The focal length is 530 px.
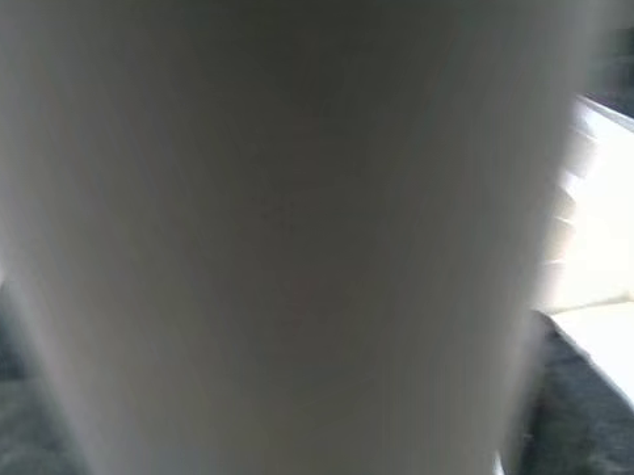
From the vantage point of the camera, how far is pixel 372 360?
4.7 centimetres

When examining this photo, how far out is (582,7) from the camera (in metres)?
0.040

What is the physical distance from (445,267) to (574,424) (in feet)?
0.111

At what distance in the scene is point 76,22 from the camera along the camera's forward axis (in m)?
0.033

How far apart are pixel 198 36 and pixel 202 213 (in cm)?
1.2

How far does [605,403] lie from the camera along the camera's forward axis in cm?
6.6

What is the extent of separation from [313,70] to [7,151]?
0.023 m

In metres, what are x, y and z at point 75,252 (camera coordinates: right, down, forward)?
(-0.020, 0.001, 0.041)

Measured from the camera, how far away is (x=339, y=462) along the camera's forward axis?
55 millimetres

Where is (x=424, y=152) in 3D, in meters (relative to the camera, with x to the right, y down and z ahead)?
(0.008, -0.006, 0.039)

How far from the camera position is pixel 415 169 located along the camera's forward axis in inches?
1.56

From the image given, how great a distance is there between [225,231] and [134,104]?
11 mm

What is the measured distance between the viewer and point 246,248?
40mm

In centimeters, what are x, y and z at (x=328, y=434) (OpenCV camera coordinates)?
(0.1, 2.0, 5.1)

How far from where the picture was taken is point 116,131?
0.036m

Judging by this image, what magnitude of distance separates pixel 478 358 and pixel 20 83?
0.144 ft

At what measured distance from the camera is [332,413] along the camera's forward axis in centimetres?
5.0
